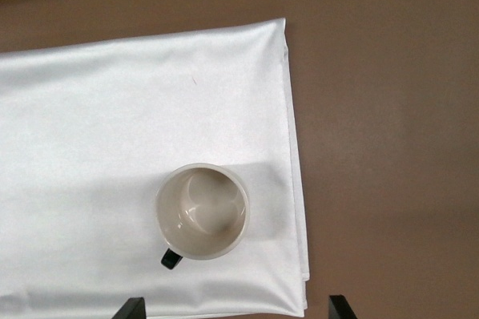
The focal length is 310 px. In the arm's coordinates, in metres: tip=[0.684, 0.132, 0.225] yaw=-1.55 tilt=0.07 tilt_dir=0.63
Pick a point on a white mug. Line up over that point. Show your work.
White mug: pixel (202, 199)
Going straight down, the gripper lands at: (254, 225)
Gap right in the image ≈ -0.063 m
Gap up in the image ≈ 0.032 m
Image right, in the arm's axes = (cos(yaw), sin(yaw)) = (cos(-1.55), sin(-1.55)) = (0.021, -1.000)
Image up, in the arm's axes = (-sin(yaw), cos(yaw)) = (1.000, 0.021)
Move = gap right × image right + gap up × image up = -0.063 × (0.021, -1.000) + 0.032 × (1.000, 0.021) = (0.031, 0.064) m
Target = tip + move = (0.684, 0.132) + (0.031, 0.064) = (0.715, 0.196) m
Distance to move = √(0.031² + 0.064²) = 0.071 m
Already lined up (within 0.02 m)? 0.071 ≥ 0.02, so no
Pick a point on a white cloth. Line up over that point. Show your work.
White cloth: pixel (100, 118)
Going straight down, the gripper lands at: (254, 225)
Gap right in the image ≈ -0.187 m
Gap up in the image ≈ 0.133 m
Image right, in the arm's axes = (cos(yaw), sin(yaw)) = (cos(-1.55), sin(-1.55)) = (0.021, -1.000)
Image up, in the arm's axes = (-sin(yaw), cos(yaw)) = (1.000, 0.021)
Move = gap right × image right + gap up × image up = -0.187 × (0.021, -1.000) + 0.133 × (1.000, 0.021) = (0.129, 0.190) m
Target = tip + move = (0.684, 0.132) + (0.129, 0.190) = (0.813, 0.322) m
Distance to move = √(0.129² + 0.190²) = 0.230 m
Already lined up (within 0.02 m)? 0.230 ≥ 0.02, so no
